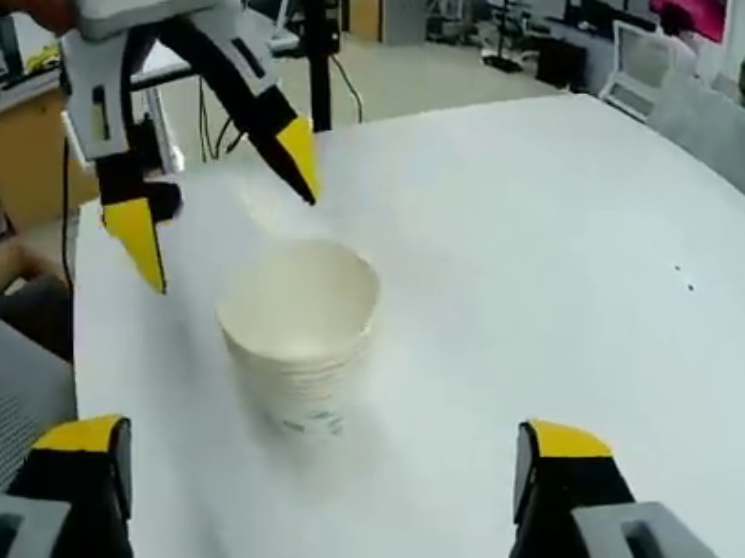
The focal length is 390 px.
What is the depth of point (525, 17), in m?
3.52
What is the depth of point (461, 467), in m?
0.20
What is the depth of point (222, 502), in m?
0.19
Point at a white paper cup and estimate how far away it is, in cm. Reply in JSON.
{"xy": [296, 309], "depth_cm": 18.7}
